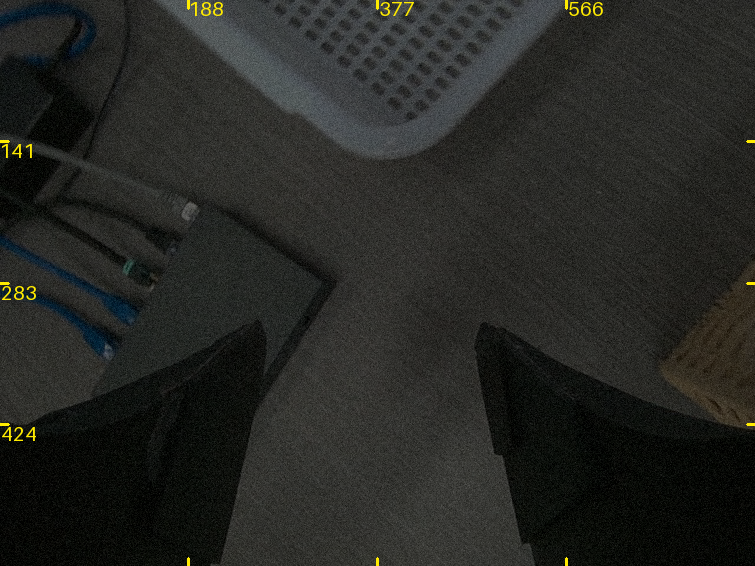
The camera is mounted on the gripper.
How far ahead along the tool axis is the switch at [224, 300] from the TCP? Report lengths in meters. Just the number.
0.099
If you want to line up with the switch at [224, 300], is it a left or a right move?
left
